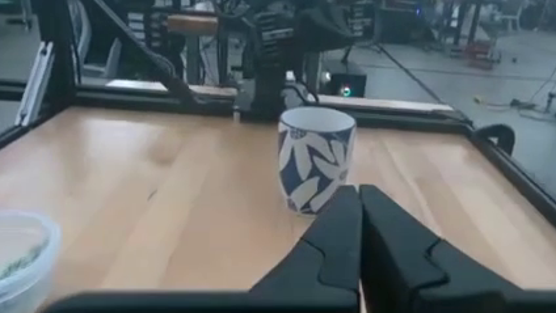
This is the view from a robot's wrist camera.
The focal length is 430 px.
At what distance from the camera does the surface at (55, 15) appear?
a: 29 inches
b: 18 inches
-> a
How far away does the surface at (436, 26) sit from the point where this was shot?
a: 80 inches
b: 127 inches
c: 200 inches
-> c
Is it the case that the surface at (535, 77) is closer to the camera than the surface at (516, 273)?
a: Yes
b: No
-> b
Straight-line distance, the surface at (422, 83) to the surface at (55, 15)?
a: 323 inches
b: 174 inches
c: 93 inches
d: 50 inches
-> b
